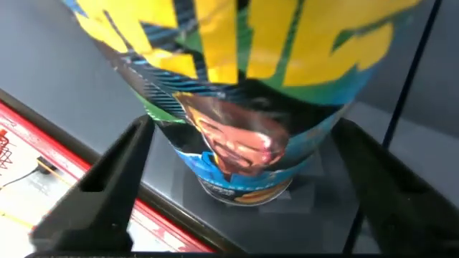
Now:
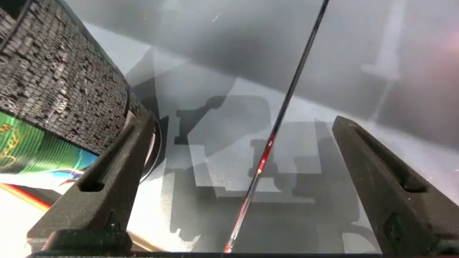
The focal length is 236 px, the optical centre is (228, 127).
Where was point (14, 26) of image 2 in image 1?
moved
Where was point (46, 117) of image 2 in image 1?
moved
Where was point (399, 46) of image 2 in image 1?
out of view
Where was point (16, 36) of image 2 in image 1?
moved
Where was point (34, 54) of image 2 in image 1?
moved
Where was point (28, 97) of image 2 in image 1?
moved
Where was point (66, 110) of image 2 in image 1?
moved
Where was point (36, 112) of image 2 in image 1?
moved
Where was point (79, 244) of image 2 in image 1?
on the gripper
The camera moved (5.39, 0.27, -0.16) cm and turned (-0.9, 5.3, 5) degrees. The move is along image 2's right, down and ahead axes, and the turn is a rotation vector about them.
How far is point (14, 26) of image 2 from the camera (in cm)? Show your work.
In image 1: it moved, so can't triangulate
Depth ≈ 6.3 cm
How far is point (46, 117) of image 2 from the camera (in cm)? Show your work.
In image 1: it moved, so can't triangulate
Depth ≈ 7.7 cm
